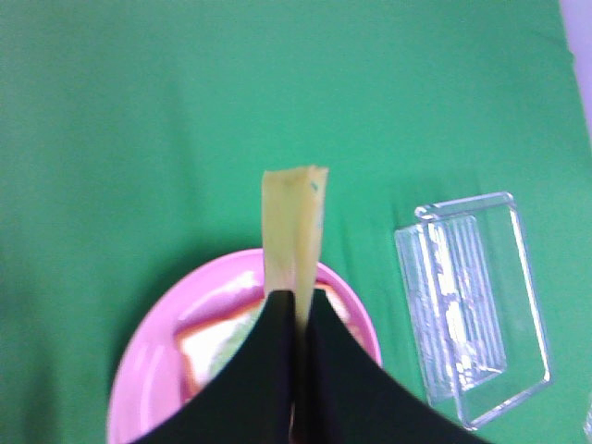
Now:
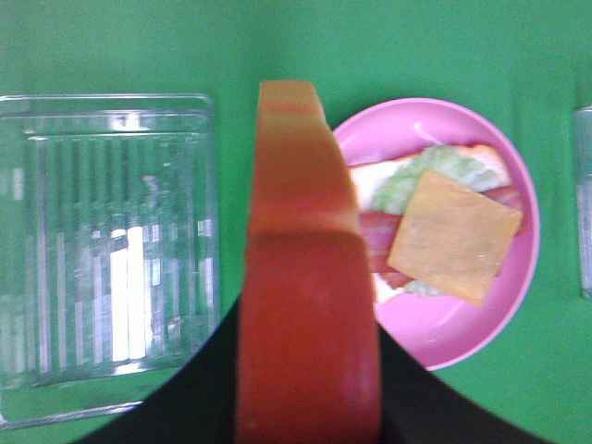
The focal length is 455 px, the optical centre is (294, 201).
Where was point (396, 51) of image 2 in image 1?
[223, 195]
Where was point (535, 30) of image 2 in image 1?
[351, 161]
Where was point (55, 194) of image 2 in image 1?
out of view
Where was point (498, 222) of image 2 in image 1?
hidden
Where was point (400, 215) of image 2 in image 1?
hidden
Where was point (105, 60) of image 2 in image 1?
out of view
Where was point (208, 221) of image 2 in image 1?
out of view
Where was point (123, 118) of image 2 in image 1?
out of view
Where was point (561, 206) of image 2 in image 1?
[397, 324]
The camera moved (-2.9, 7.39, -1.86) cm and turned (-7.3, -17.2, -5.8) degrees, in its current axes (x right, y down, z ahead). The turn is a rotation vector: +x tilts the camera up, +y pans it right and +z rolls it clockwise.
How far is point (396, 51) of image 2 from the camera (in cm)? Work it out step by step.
Same point in image 1: (223, 195)
Lens distortion: small
Corrected for the turn = (223, 195) rotated by (7.3, 17.2, 5.8) degrees = (365, 136)
Disparity in y = 136 - 51 = 85 px
Pixels from centre = 136 - 201 = -65 px
Depth = (focal length * move down - pixels from centre * move ahead) / disparity = (455 * 7.39 - (-65) * (-1.86)) / 85 = (3362.45 - 120.9) / 85 = 3241.55 / 85 = 38.1 cm
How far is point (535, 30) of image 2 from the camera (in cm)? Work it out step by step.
Same point in image 1: (351, 161)
Lens distortion: small
Corrected for the turn = (351, 161) rotated by (7.3, 17.2, 5.8) degrees = (510, 109)
Disparity in y = 109 - 30 = 79 px
Pixels from centre = 109 - 201 = -92 px
Depth = (focal length * move down - pixels from centre * move ahead) / disparity = (455 * 7.39 - (-92) * (-1.86)) / 79 = (3362.45 - 171.12) / 79 = 3191.33 / 79 = 40.4 cm
